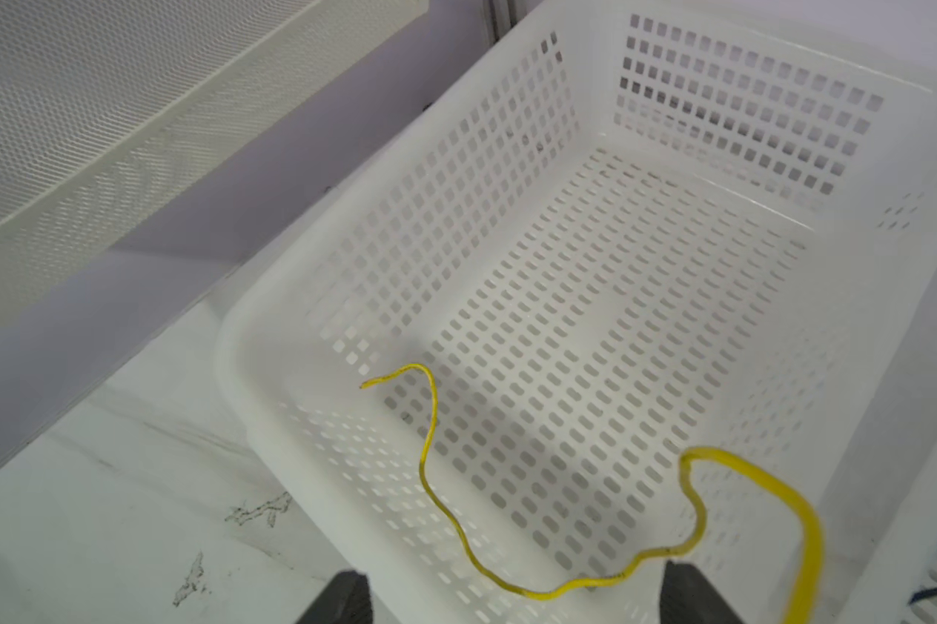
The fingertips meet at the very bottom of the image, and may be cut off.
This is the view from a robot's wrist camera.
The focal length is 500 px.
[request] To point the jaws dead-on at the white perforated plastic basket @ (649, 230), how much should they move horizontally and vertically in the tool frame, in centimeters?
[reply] 11 to the right, 3 down
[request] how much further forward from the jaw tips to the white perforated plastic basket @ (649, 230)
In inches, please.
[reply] 11
